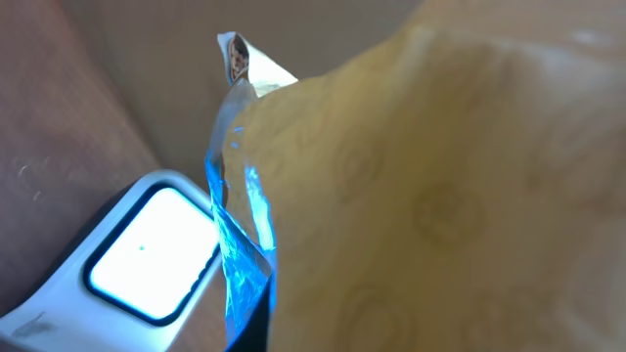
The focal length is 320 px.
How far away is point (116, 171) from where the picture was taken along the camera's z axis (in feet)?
0.943

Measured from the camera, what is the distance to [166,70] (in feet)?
0.982

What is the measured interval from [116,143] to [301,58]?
0.193 m

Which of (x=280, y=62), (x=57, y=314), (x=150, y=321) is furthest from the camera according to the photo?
(x=280, y=62)

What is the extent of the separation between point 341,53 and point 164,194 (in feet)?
0.528

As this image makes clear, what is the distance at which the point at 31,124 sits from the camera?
0.809ft

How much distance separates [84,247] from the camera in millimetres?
186

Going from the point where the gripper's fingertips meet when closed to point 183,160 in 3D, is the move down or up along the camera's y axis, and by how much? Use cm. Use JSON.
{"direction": "up", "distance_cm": 4.9}

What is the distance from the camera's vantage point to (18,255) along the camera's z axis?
8.37 inches

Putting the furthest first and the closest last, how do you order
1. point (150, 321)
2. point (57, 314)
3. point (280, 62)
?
point (280, 62), point (150, 321), point (57, 314)

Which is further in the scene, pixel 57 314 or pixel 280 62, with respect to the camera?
pixel 280 62

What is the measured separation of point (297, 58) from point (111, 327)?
0.221 meters

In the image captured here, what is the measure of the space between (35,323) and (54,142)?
0.141 meters

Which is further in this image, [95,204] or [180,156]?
[180,156]

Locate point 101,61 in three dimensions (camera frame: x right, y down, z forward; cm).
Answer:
(-20.8, -11.3, 31.3)

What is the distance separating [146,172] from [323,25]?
0.217m

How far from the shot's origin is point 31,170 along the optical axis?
0.235m

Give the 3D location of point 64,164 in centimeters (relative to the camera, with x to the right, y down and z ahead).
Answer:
(-19.9, -0.8, 25.4)

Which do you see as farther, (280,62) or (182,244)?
(280,62)

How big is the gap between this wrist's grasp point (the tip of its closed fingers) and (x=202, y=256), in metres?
0.162

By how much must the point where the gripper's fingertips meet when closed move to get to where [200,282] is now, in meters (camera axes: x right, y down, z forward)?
(-0.080, 0.044, 0.135)

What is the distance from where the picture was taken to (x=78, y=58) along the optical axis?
0.296 m

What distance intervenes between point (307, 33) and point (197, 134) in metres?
0.147

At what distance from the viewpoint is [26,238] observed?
0.219m

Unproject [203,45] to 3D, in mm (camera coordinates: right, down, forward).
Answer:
(-92, -112, 274)

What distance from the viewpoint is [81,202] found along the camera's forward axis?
10.02 inches
